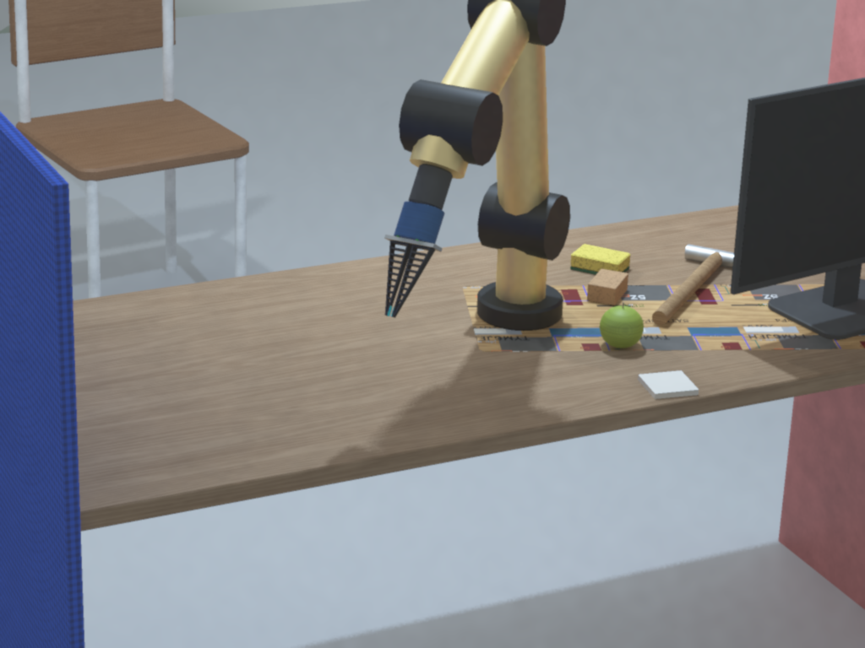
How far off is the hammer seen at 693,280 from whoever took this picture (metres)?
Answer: Looks like 3.59 m.
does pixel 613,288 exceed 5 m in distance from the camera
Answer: No
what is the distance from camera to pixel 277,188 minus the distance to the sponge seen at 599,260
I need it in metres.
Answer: It's 2.55 m deeper.
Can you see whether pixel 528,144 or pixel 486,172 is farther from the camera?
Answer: Pixel 486,172, it's more distant.
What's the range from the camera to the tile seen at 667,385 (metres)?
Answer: Maybe 3.24 m.
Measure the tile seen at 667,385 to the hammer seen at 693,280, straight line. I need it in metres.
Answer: That's roughly 0.39 m.
